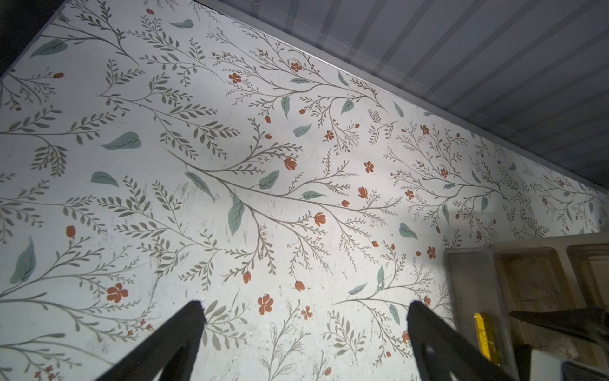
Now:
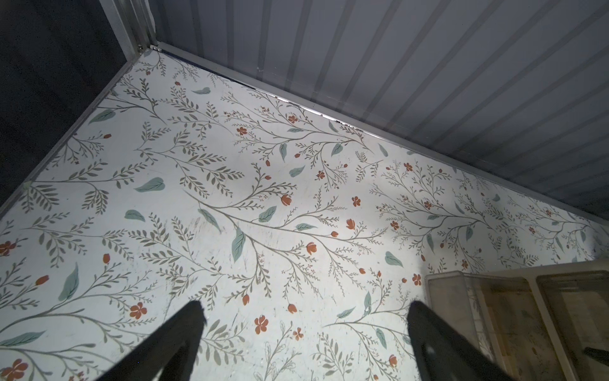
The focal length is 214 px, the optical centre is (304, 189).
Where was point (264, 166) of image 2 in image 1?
[263, 123]
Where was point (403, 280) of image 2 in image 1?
[418, 253]
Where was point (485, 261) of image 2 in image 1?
[498, 233]
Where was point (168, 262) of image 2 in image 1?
[151, 235]
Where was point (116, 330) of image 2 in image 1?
[91, 317]
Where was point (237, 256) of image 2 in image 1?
[234, 228]
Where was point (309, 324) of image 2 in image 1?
[319, 301]
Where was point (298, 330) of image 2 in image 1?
[306, 308]
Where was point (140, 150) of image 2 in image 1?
[106, 96]
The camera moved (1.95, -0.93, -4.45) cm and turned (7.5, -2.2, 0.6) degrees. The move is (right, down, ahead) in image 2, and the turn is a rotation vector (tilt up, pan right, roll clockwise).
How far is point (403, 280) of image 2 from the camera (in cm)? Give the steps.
In image 1: (418, 253)
Lens distortion: small, but non-square pixels can throw off triangulation
Depth ≈ 31.6 cm
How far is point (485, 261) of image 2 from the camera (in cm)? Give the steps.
In image 1: (498, 233)
Lens distortion: small
Corrected for the turn = (498, 233) rotated by (-7.5, 2.2, -0.6) degrees = (522, 263)
Parallax in x = 522 − 485 = 37 px
Pixels from centre = 522 − 304 = 218 px
Depth = (focal length × move right − pixels from centre × move ahead) ÷ parallax = (214 × 1.95 − 218 × (-4.45)) ÷ 37 = (417.3 − (-970.1)) ÷ 37 = 1387.4 ÷ 37 = 37.5 cm
